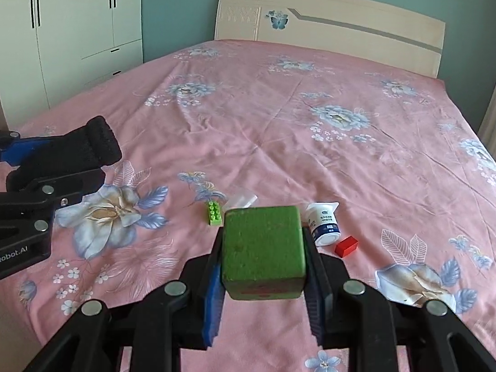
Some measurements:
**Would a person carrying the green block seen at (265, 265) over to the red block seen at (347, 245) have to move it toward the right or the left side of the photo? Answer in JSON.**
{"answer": "right"}

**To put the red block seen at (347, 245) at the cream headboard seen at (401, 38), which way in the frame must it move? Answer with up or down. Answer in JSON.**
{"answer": "up"}

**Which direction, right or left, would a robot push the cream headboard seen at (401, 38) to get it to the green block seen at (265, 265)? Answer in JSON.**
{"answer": "left"}

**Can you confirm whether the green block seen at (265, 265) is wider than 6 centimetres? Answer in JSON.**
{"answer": false}

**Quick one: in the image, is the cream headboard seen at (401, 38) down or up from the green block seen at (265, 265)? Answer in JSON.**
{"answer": "up"}

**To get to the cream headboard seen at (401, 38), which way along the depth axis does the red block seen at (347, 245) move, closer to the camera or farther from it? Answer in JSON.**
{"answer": "farther"}

